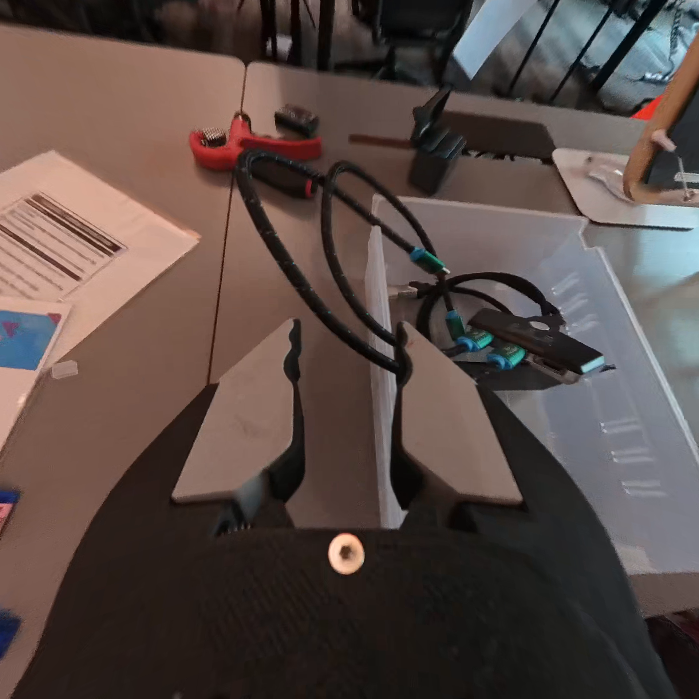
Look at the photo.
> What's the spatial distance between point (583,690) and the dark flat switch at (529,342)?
8.8 inches.
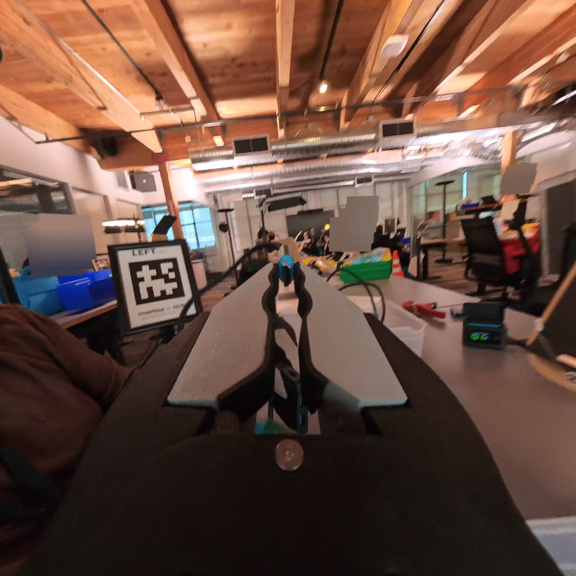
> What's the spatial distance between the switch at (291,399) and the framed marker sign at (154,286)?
29.0 inches.
